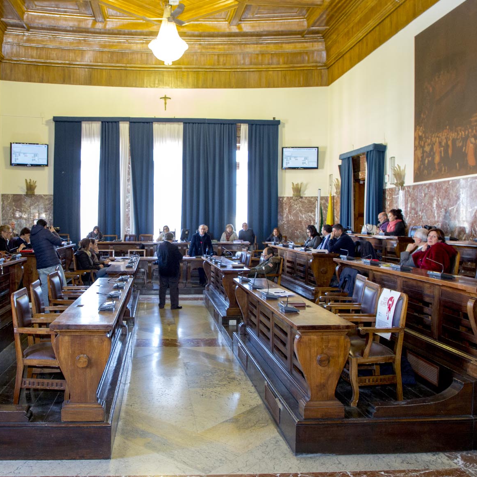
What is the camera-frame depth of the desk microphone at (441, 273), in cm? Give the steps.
Opposite edges: (432, 259), (453, 278)
Physical size across the line of sight ≈ 24.8 cm
Apparent size = sqrt((453 - 432)^2 + (278 - 259)^2) = 28 px
Focal length ≈ 450 px
Distance = focal length * physical size / apparent size = 450 * 24.8 / 28 = 398.6 cm
